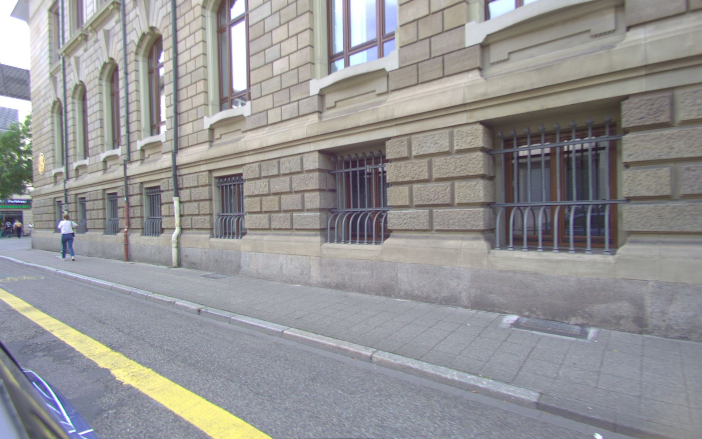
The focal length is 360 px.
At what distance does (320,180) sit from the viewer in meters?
7.26

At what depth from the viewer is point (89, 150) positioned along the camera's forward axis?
16.2m

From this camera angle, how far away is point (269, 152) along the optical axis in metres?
8.23

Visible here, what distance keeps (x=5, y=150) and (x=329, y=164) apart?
4839 cm

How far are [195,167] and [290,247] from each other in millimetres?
4407

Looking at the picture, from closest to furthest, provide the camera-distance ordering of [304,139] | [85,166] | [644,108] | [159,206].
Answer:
[644,108], [304,139], [159,206], [85,166]

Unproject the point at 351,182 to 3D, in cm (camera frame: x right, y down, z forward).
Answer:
(12, -74, 777)

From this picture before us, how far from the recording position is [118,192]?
537 inches

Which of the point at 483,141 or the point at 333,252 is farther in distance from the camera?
the point at 333,252

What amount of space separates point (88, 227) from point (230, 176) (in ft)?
33.3

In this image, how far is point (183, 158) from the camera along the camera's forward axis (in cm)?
1045

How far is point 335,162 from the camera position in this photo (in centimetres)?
757

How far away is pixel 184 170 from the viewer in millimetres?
10613

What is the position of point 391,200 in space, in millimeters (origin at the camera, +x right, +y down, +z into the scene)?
(771, -293, 6203)

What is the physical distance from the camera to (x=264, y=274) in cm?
826

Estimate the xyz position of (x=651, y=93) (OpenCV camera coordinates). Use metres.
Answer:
(3.37, -1.34, 4.02)

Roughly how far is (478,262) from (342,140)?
3265 millimetres

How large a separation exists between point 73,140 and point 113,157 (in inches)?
194

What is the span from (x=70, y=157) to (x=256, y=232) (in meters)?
14.5

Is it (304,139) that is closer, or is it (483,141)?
(483,141)

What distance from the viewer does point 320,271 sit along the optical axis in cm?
715

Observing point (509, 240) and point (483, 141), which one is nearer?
point (483, 141)

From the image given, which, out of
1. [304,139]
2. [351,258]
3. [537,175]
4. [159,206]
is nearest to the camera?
[537,175]
